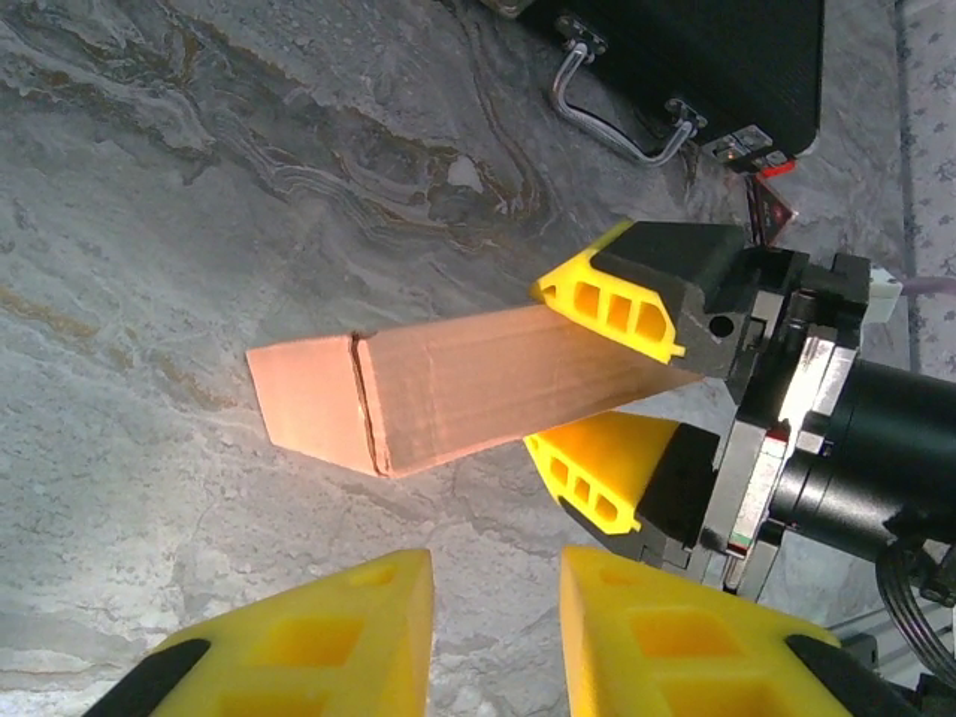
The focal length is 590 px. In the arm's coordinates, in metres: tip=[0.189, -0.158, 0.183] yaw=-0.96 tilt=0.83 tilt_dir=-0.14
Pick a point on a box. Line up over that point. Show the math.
Box: at (407, 399)
Spot straight below the gripper: (234, 490)
Offset right in the picture ≈ 0.019 m
Offset up in the picture ≈ 0.032 m
Picture right, in the arm's axes = (cos(yaw), sin(yaw)) = (cos(-0.96), sin(-0.96)) = (0.574, -0.819)
Picture up, in the arm's axes = (-sin(yaw), cos(yaw)) = (0.819, 0.574)
Move = offset right × picture right + offset up × picture up = 0.019 × (0.574, -0.819) + 0.032 × (0.819, 0.574) = (0.037, 0.003) m
New position = tip + move = (0.189, -0.158) + (0.037, 0.003) = (0.226, -0.155) m
Distance to move = √(0.037² + 0.003²) = 0.037 m
Lined up before the move (within 0.02 m)? 0.037 ≥ 0.02, so no
